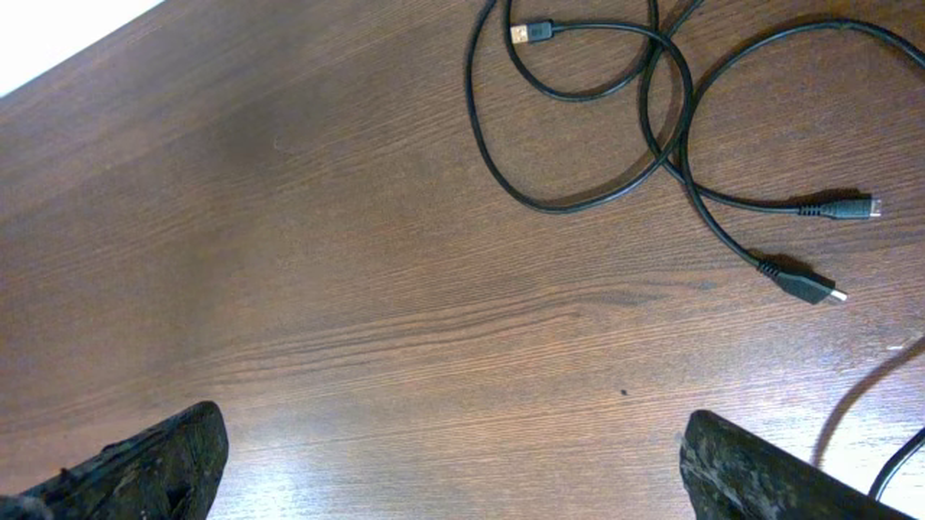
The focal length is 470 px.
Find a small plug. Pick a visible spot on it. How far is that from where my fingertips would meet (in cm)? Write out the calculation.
Where the fingertips would meet: at (457, 431), depth ≈ 9.5 cm
Small plug: at (528, 33), depth ≈ 36.9 cm
Ahead = object depth - fingertip depth = 36.9 - 9.5 = 27.4 cm
Right of the fingertips ≈ 5.5 cm
Down from the fingertips ≈ -21.3 cm
Distance = sqrt(ahead^2 + right^2 + down^2) = sqrt(27.4^2 + 5.5^2 + (-21.3)^2) = 35.1 cm
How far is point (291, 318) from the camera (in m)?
0.457
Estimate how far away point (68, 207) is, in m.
0.558
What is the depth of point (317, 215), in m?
0.445
